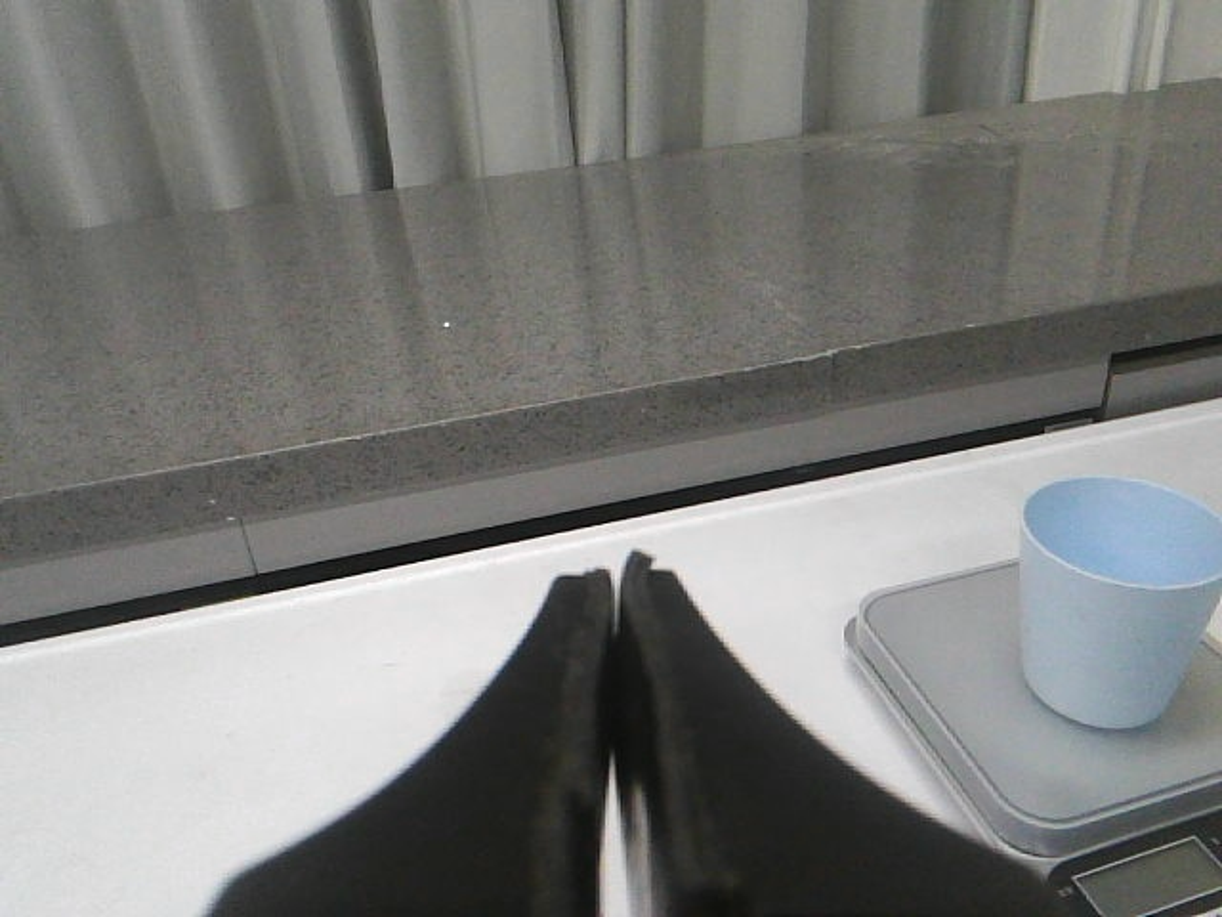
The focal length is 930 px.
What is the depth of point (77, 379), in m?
0.653
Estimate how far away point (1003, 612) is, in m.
0.454
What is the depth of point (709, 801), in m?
0.068
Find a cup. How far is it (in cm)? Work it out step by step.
Location: (1117, 602)
Edge pixels: (1120, 478), (1120, 728)
Size in pixels = 728 - 478 = 250 px
True size ≈ 10.1 cm
Distance from the camera = focal length * true size / size in pixels = 930 * 10.1 / 250 = 37.6 cm
